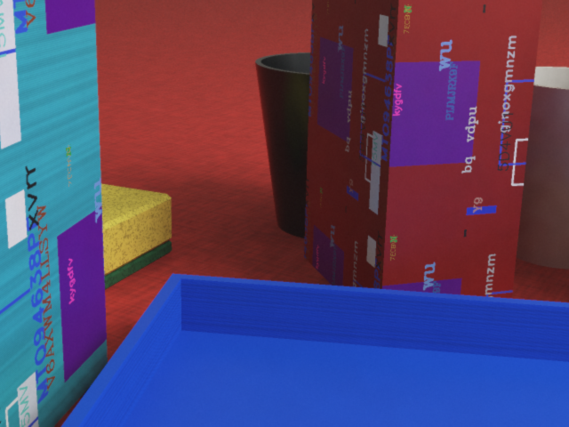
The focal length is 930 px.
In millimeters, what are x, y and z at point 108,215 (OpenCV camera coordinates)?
(-79, 1, 422)

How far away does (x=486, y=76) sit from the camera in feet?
1.173

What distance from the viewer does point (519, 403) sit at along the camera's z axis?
319 millimetres

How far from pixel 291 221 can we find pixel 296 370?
164 mm

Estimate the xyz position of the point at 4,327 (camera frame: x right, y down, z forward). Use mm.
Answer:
(-79, 32, 264)

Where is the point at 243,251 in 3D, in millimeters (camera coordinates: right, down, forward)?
(-21, 19, 471)

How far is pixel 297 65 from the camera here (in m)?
0.525

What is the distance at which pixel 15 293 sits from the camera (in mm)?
268

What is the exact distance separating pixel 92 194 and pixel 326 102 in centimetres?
13.7

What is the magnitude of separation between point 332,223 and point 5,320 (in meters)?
0.187

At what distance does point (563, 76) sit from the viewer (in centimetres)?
48.9

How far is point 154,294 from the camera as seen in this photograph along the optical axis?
414mm

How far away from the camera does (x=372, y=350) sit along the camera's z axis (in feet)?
1.171

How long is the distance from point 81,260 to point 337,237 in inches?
5.44

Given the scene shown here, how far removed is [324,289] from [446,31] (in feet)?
0.352

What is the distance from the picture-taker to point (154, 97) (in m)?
0.879

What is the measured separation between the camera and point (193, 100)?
870mm
